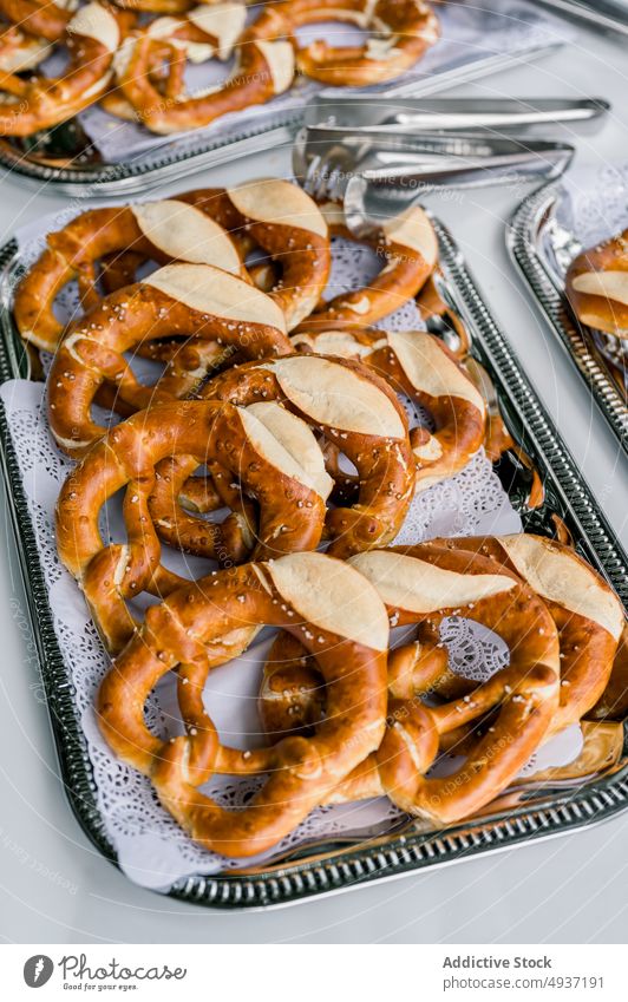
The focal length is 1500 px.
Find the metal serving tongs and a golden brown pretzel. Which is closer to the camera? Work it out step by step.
Metal serving tongs: pixel (450, 112), depth: about 89.1 cm
Golden brown pretzel: pixel (290, 759), depth: about 64.2 cm
Compare the depths: 64.2 < 89.1
Closer to the camera: golden brown pretzel
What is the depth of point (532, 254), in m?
0.87
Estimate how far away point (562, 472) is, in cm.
77.2
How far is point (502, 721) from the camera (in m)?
0.66
